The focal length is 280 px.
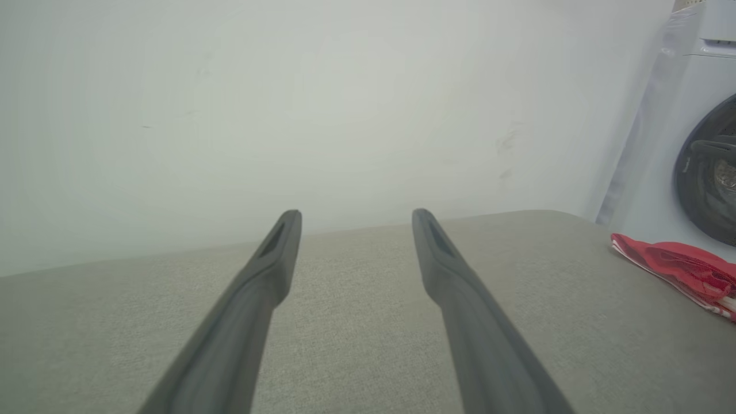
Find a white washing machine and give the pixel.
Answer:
(708, 144)

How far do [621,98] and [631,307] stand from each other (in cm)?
85.7

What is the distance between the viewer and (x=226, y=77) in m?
0.506

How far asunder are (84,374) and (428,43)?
72.0 centimetres

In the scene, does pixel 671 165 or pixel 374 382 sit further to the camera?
pixel 671 165

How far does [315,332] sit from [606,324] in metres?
0.319

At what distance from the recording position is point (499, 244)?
45.5 cm

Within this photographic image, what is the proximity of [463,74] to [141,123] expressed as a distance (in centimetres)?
67.0

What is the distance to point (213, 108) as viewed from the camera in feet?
1.704

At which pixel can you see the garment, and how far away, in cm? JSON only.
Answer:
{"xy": [678, 267], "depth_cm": 37.7}

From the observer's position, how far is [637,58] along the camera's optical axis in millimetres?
829

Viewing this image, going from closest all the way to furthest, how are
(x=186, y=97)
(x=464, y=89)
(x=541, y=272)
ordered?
(x=541, y=272)
(x=186, y=97)
(x=464, y=89)

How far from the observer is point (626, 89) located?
86.2 centimetres

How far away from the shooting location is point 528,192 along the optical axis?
891 mm

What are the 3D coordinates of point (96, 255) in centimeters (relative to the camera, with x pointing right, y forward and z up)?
(-55.0, 54.7, -11.9)

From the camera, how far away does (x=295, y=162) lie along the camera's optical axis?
60.8cm

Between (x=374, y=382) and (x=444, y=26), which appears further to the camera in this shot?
(x=444, y=26)

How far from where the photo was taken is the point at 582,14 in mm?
707

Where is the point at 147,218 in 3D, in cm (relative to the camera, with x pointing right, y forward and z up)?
(-44.2, 55.4, -4.2)
